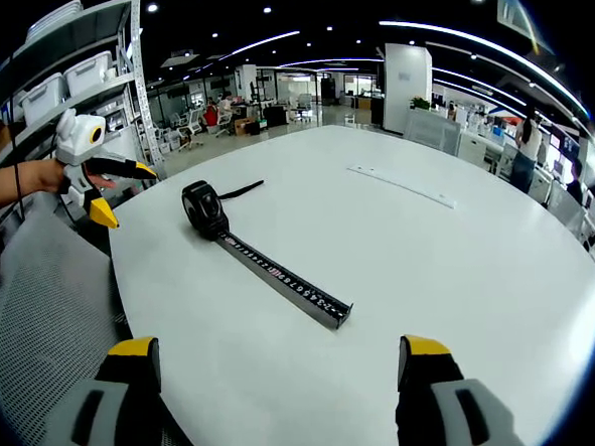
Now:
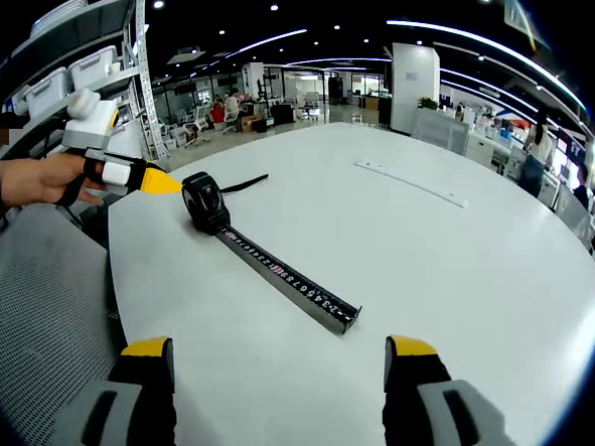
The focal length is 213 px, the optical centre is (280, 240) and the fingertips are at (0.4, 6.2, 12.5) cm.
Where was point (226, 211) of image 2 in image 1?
[225, 218]
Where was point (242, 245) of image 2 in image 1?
[241, 249]
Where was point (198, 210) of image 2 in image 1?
[199, 218]
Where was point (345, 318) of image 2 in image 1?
[338, 314]
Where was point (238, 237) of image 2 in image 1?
[237, 242]
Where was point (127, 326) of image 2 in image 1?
[135, 330]
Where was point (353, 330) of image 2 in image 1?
[346, 326]
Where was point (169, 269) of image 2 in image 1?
[172, 274]
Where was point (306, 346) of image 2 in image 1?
[303, 341]
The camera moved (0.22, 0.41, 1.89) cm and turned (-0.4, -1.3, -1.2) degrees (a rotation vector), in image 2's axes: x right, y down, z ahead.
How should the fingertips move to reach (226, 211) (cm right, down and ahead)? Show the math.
Same point in image 1: (225, 218)
Lens distortion: small
Without the rotation = (225, 218) rotated by (0.4, 1.3, 1.2) degrees = (231, 216)
Parallax in x = 231 - 226 = 5 px, too small to triangulate
Depth ≈ 31.6 cm
Right of the camera ≈ -8.4 cm
Down from the camera ≈ -4.3 cm
Offset = (right, down, depth) - fingertips = (-8.4, -4.3, 31.6) - (0.4, 6.2, 12.5) = (-8.8, -10.5, 19.1) cm
Between the fingers? no
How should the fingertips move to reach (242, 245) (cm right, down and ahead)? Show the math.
Same point in image 1: (241, 249)
Lens distortion: small
Without the rotation = (241, 249) rotated by (0.4, 1.3, 1.2) degrees = (246, 247)
Parallax in x = 246 - 242 = 4 px, too small to triangulate
Depth ≈ 28.1 cm
Right of the camera ≈ -5.2 cm
Down from the camera ≈ 0.7 cm
Offset = (right, down, depth) - fingertips = (-5.2, 0.7, 28.1) - (0.4, 6.2, 12.5) = (-5.6, -5.5, 15.6) cm
Between the fingers? no
